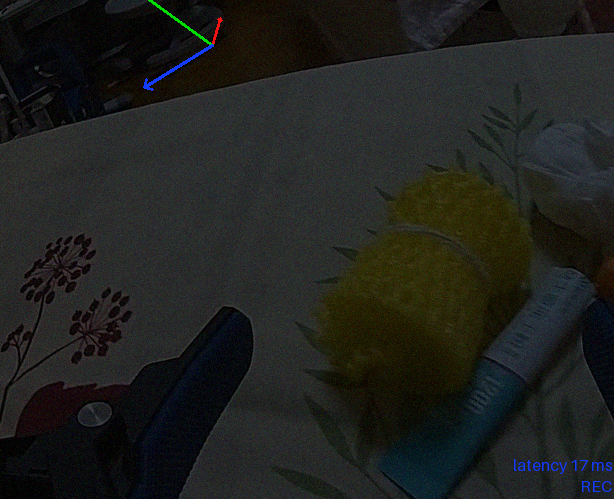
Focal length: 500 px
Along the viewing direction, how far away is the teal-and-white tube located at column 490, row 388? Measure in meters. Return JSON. {"estimate_m": 0.145}
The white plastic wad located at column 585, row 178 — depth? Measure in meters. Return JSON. {"estimate_m": 0.163}
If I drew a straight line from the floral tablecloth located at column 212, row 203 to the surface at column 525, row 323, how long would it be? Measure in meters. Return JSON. {"estimate_m": 0.175}
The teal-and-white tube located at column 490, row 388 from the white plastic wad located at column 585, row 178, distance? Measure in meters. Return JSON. {"estimate_m": 0.086}
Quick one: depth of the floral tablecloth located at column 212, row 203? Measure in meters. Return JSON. {"estimate_m": 0.268}
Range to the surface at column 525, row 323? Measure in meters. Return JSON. {"estimate_m": 0.154}
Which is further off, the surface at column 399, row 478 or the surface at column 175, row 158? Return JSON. {"estimate": "surface at column 175, row 158"}
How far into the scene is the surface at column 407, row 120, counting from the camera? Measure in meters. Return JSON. {"estimate_m": 0.270}
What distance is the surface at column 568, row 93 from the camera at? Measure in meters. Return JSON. {"estimate_m": 0.248}
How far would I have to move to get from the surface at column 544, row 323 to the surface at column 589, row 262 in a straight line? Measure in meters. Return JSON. {"estimate_m": 0.043}
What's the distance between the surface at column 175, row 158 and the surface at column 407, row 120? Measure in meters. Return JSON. {"estimate_m": 0.149}
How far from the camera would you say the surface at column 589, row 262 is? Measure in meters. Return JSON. {"estimate_m": 0.173}
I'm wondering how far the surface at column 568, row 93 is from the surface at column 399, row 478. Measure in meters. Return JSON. {"estimate_m": 0.229}
